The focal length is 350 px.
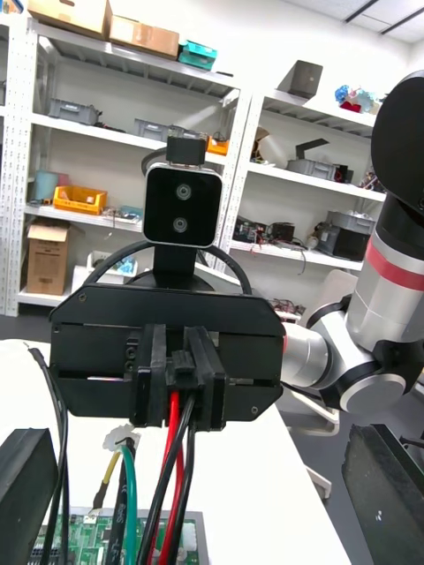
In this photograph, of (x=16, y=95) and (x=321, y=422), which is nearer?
(x=321, y=422)

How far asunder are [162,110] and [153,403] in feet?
9.27

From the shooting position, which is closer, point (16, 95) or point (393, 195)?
point (393, 195)

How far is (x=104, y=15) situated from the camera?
1921 millimetres

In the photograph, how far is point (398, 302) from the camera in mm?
351

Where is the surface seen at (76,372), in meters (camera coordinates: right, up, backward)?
(-0.068, -0.047, -0.177)

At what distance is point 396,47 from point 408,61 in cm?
15.5

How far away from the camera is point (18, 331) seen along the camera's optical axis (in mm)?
2230

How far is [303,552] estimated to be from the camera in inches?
20.73

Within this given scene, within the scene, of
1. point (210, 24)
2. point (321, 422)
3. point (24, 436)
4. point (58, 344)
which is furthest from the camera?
point (210, 24)

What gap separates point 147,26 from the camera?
6.502ft

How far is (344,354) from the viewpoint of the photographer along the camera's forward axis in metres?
0.40

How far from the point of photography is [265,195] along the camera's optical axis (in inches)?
116.88

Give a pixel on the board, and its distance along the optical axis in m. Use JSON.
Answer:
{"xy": [96, 538], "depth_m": 0.343}

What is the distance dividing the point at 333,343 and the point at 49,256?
94.98 inches

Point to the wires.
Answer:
[172, 459]

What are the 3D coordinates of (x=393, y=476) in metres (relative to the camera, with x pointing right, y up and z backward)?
(0.046, -0.049, -0.085)

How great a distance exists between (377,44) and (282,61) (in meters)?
0.79

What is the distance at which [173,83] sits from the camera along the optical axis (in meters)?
2.47
